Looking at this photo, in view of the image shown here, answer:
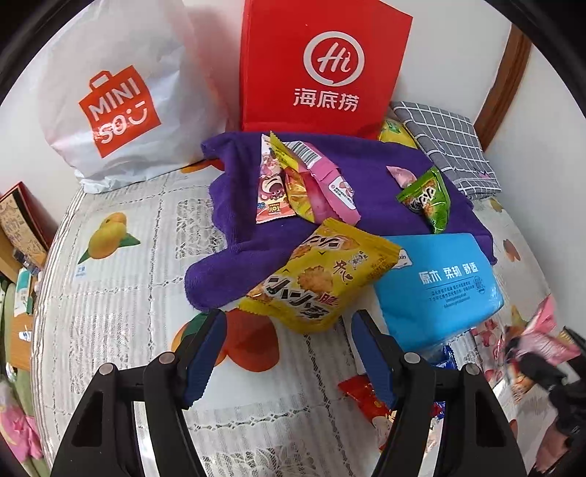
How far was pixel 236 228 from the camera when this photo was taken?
0.569 ft

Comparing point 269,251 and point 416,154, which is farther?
point 416,154

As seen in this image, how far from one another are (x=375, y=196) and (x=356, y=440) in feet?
0.876

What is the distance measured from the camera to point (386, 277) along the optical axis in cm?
13.2

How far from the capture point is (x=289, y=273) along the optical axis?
0.122 metres

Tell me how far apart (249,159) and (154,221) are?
14.3 cm

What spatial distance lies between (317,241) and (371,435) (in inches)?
5.88

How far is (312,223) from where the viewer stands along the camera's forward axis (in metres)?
0.219

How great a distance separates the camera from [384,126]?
329 millimetres

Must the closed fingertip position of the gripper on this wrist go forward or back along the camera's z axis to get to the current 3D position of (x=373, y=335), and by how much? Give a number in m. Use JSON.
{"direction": "back", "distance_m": 0.043}

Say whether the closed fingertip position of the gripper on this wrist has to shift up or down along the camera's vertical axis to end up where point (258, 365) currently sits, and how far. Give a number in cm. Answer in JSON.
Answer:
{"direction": "down", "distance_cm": 4.4}

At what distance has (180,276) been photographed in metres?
0.178

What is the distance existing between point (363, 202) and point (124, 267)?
27.3cm

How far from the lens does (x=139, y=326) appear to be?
147mm

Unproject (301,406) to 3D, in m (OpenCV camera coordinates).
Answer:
(0.009, 0.106, 0.132)

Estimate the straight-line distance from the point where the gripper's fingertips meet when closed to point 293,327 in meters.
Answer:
0.022

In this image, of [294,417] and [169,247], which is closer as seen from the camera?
[294,417]

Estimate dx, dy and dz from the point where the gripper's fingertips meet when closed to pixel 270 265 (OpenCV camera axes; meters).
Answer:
(-0.013, -0.027, 0.029)

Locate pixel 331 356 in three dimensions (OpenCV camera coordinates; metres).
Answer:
(0.032, 0.077, 0.157)

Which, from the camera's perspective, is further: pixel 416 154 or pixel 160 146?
pixel 416 154

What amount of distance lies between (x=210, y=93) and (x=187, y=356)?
0.284 meters

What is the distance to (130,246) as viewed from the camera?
0.618 feet

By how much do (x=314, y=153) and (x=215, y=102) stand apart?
6.66 inches

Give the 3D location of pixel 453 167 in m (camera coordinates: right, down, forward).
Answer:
(0.310, -0.164, 0.315)

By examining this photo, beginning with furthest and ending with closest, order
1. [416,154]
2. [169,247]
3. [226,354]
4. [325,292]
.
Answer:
[416,154], [169,247], [226,354], [325,292]

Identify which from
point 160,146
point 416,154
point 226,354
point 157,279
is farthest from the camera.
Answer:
point 416,154

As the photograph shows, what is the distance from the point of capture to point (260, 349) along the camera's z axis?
0.503ft
